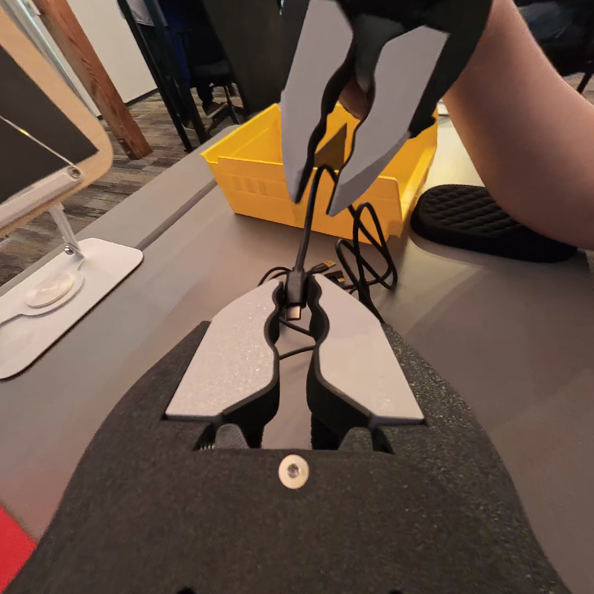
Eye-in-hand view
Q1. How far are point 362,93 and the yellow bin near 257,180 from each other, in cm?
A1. Roughly 20.9 centimetres in a straight line.

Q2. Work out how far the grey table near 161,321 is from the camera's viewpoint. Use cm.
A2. About 31.1 centimetres.

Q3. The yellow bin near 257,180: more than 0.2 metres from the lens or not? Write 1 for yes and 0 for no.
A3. 1

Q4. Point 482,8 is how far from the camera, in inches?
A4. 4.3 inches from the camera.

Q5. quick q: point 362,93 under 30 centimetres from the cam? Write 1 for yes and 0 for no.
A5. 1

